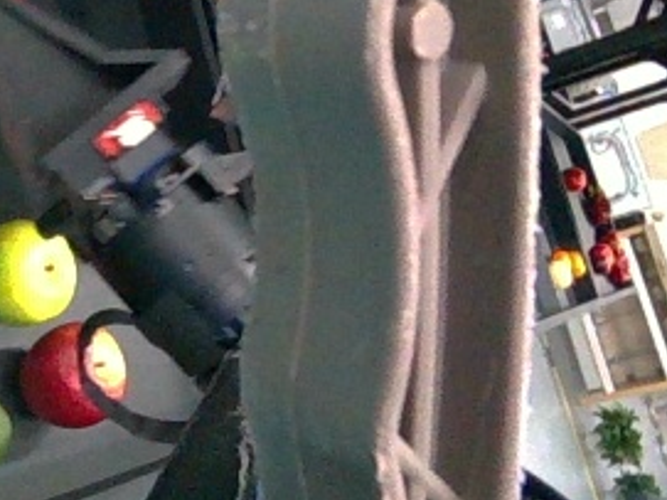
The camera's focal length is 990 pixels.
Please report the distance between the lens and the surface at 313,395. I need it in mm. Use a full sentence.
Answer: In camera coordinates, the surface at 313,395 has a depth of 63 mm.
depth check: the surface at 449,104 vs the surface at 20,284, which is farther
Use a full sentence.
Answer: Between the surface at 449,104 and the surface at 20,284, the greater distance from the camera belongs to the surface at 20,284.
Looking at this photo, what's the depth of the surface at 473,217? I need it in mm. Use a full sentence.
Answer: The distance between the lens and the surface at 473,217 is 68 mm.
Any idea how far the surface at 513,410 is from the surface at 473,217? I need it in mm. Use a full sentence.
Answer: distance from the surface at 513,410 to the surface at 473,217 is roughly 13 mm
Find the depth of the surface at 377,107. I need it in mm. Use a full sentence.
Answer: The range from the camera to the surface at 377,107 is 62 mm.
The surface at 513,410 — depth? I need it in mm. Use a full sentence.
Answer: The picture puts the surface at 513,410 at a depth of 67 mm.
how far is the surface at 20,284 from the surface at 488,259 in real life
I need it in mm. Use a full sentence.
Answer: The direct distance between the surface at 488,259 and the surface at 20,284 works out to 661 mm.
